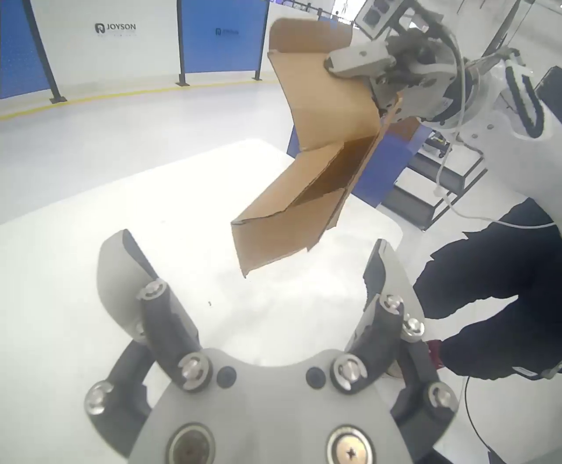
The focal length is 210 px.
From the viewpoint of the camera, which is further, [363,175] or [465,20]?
[465,20]

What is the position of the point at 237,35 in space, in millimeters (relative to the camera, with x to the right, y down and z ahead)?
(-505, -2795, 2847)

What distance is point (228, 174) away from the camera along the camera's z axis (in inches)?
23.22

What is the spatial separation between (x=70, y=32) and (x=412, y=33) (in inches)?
121.65

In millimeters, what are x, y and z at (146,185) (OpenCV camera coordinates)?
(-304, -112, 495)

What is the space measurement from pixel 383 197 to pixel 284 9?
4.079m

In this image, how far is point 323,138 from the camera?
0.530ft

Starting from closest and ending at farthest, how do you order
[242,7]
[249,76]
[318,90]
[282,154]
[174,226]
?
[318,90]
[174,226]
[282,154]
[242,7]
[249,76]

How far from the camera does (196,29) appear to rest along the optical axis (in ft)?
8.076

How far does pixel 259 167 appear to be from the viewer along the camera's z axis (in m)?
0.645

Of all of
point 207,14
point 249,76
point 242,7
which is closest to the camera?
point 207,14

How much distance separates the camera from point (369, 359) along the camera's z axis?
0.205ft

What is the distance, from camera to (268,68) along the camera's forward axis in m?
3.572

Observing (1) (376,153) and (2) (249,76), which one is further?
(2) (249,76)

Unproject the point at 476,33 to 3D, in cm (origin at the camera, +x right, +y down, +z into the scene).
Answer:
(451.0, -439.9, 396.0)

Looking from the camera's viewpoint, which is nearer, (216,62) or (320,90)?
(320,90)

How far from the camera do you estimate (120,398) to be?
0.201 feet

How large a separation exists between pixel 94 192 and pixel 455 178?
7.178 ft

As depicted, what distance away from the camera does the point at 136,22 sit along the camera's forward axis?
2020 mm

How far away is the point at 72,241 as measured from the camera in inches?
14.43

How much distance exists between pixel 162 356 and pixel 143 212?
1.511 ft

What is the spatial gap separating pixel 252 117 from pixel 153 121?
44.10 inches

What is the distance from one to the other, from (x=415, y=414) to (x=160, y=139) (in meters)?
2.313
